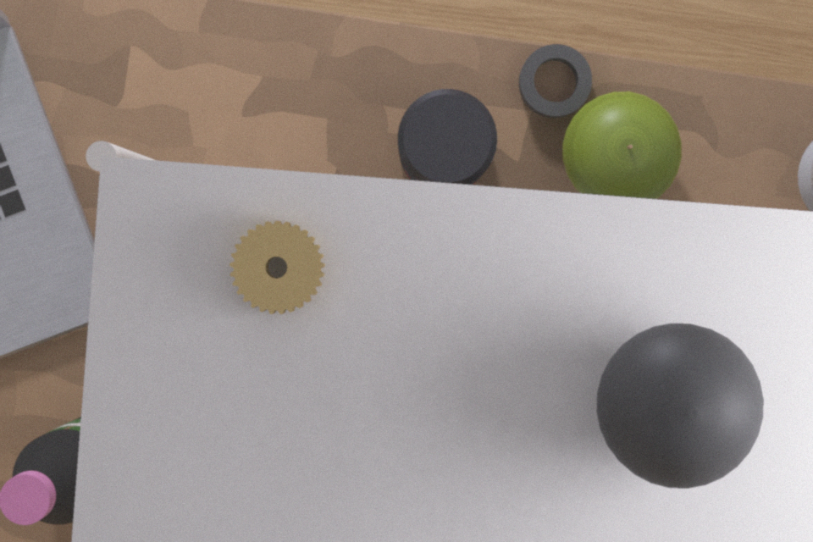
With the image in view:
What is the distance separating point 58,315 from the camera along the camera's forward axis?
47.37 inches

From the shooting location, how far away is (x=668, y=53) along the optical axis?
2.128 meters

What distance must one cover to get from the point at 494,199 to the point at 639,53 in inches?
57.88

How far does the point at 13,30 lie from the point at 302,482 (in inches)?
24.33

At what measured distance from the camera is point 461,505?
70.4 centimetres

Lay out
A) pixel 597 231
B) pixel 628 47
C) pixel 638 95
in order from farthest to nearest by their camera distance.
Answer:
pixel 628 47
pixel 638 95
pixel 597 231

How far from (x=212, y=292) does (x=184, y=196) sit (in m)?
0.042

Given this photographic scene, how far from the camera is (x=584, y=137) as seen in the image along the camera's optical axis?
1.146 m

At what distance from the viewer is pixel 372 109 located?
121.3 cm

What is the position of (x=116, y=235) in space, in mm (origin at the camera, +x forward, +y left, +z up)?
(704, 123, 15)

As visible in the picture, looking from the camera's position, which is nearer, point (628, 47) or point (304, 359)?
point (304, 359)

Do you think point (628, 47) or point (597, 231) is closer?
point (597, 231)

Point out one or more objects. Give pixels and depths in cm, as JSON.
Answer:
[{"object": "gear", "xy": [258, 261], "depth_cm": 69.0}]

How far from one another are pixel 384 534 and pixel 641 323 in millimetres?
141

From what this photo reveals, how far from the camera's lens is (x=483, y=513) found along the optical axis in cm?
70.4

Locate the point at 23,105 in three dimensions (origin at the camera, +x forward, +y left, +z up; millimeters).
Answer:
(1202, 278, 120)

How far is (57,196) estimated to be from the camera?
1.202 m

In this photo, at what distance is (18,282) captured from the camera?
1.203 meters
